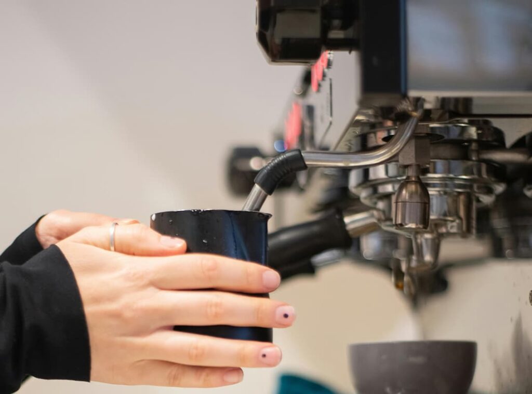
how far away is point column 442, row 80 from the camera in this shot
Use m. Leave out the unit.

0.626

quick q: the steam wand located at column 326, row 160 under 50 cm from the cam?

no

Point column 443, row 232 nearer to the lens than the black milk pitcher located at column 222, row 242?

no

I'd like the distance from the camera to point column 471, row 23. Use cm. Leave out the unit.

62.8

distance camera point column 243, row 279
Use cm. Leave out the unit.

65.1

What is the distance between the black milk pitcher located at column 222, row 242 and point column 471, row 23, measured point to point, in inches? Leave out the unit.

8.6

